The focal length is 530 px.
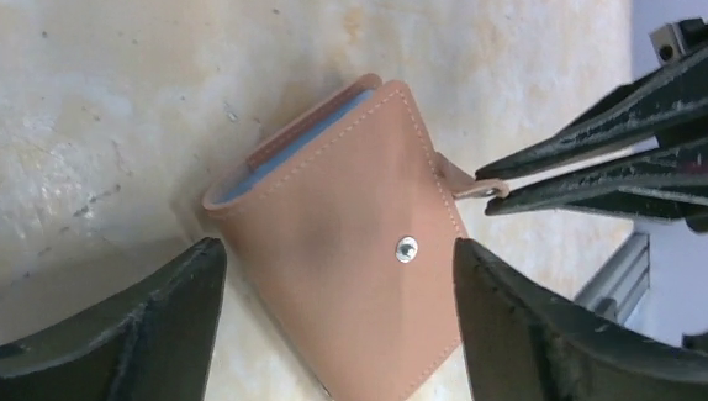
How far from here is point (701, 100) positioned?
0.474ft

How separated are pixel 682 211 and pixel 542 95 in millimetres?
205

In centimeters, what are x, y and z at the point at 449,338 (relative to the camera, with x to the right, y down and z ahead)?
(3.6, 5.2, 20.5)

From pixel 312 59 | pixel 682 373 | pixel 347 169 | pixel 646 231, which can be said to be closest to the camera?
pixel 682 373

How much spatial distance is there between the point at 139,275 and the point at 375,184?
7.4 centimetres

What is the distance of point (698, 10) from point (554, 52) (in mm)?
353

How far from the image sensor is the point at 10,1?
11.3 cm

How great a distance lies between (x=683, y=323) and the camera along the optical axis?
2.299 ft

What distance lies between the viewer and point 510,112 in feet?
1.096

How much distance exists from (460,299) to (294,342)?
0.073m

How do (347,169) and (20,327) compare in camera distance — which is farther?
(347,169)

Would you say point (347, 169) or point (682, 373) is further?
point (347, 169)

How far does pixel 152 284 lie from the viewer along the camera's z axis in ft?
0.346

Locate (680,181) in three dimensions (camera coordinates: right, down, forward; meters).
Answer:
(0.091, -0.005, 0.151)

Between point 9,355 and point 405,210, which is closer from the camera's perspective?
point 9,355

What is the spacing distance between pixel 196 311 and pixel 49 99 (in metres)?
0.060

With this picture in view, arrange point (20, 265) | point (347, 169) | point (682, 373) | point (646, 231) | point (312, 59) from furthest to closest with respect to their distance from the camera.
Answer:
point (646, 231), point (312, 59), point (347, 169), point (20, 265), point (682, 373)

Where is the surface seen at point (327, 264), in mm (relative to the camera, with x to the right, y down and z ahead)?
(-8, 20, 164)

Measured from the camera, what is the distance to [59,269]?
0.407 feet

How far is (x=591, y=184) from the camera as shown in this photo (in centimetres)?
15.8

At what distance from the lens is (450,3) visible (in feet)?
0.883

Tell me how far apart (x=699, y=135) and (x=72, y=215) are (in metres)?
0.166

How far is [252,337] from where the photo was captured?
0.568 ft
